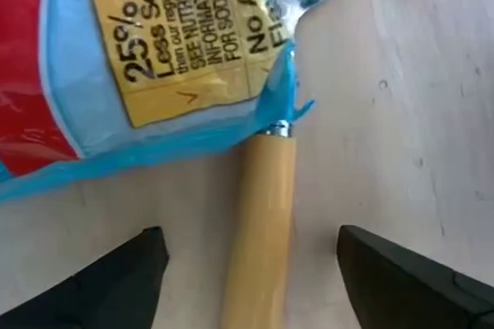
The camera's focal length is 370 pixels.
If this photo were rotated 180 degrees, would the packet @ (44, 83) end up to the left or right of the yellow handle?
right
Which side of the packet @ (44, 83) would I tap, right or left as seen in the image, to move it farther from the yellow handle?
right
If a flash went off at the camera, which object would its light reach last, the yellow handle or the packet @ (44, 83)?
the yellow handle
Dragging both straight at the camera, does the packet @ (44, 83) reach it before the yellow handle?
yes
